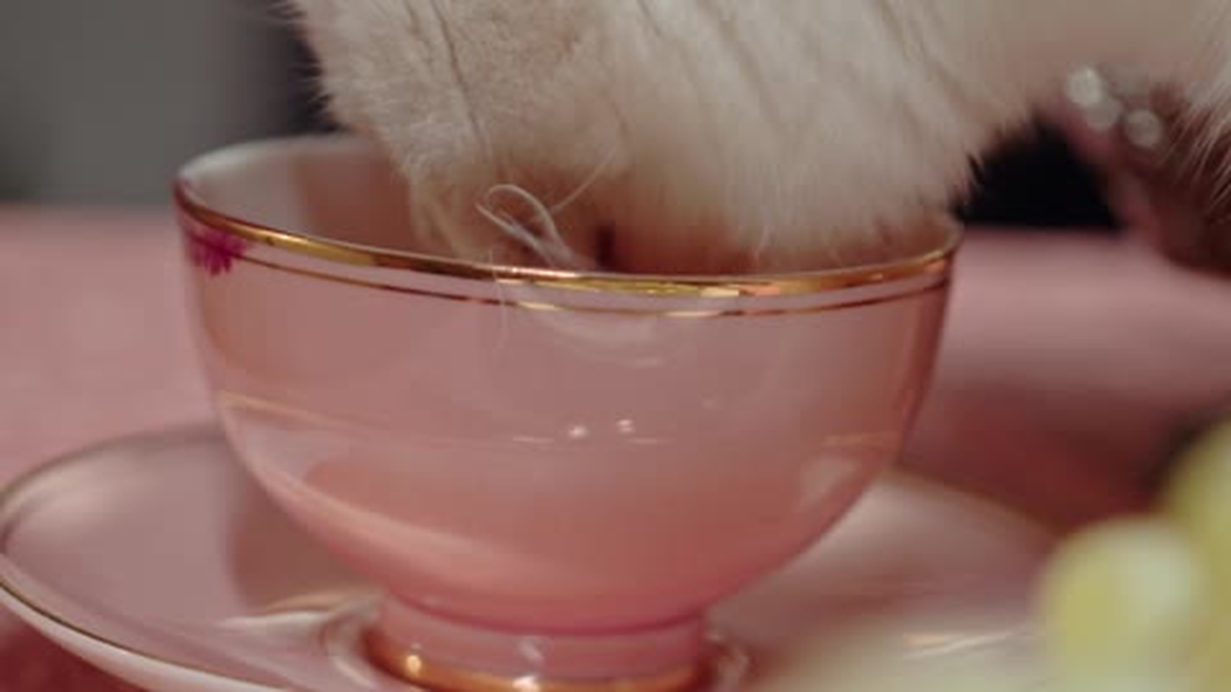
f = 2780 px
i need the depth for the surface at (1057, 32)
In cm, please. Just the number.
40.8

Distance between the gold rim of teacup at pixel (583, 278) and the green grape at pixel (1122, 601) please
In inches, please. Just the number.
6.2

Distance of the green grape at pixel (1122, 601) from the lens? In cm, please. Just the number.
26.1

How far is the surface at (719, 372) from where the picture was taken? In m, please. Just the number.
0.418

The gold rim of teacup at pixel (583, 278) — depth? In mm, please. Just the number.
406

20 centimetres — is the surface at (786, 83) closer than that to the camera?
No

